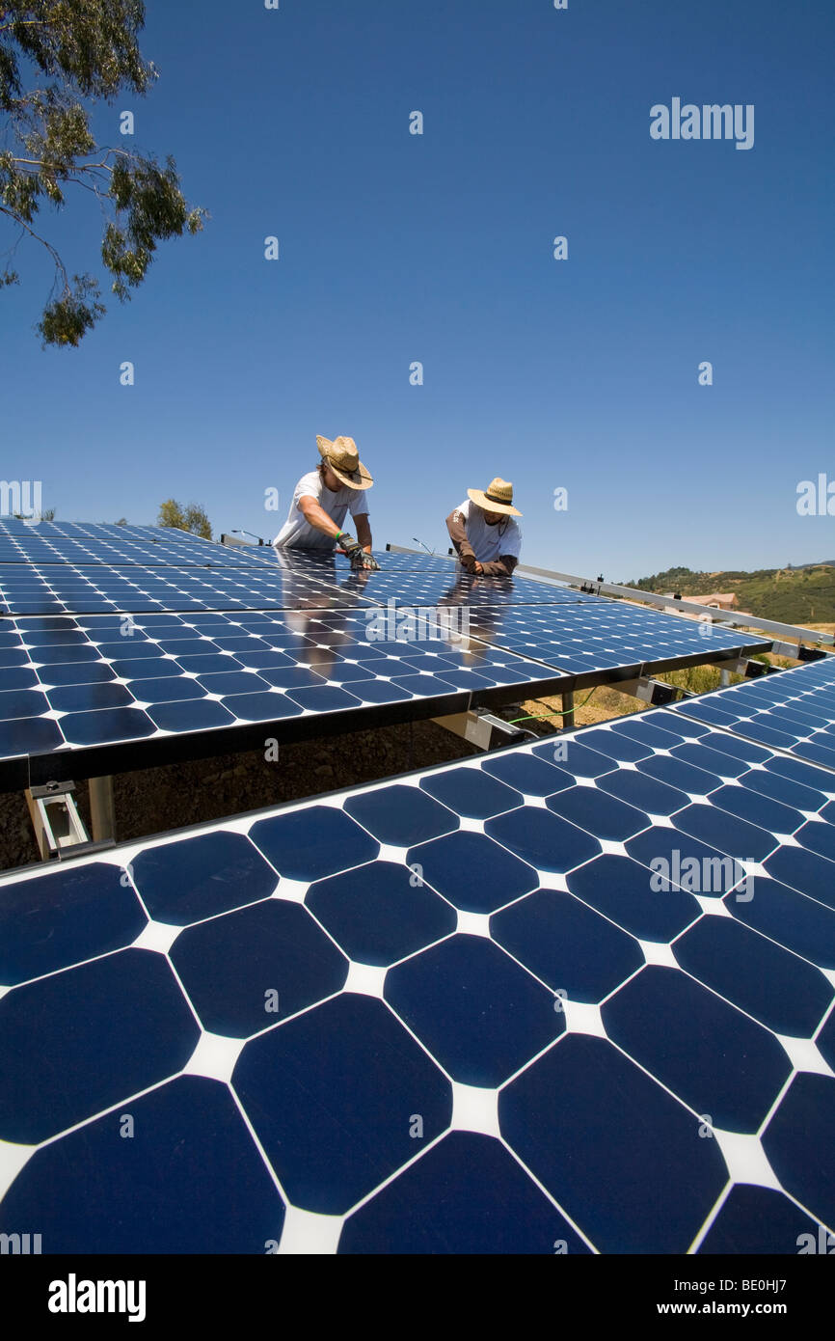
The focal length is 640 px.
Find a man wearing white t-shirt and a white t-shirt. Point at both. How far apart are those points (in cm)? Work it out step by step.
Man wearing white t-shirt: pixel (332, 506), depth ~ 425.1 cm
White t-shirt: pixel (325, 501), depth ~ 419.1 cm
Offset in the image plane ~ 4.1 cm
Depth offset = 425.1 - 419.1 = 6.0 cm
Distance = sqrt(offset in the image plane**2 + depth offset**2) = sqrt(4.1**2 + 6.0**2) = 7.3 cm
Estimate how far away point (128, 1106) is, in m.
0.85
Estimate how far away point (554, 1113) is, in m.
0.88
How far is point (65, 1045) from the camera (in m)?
0.89
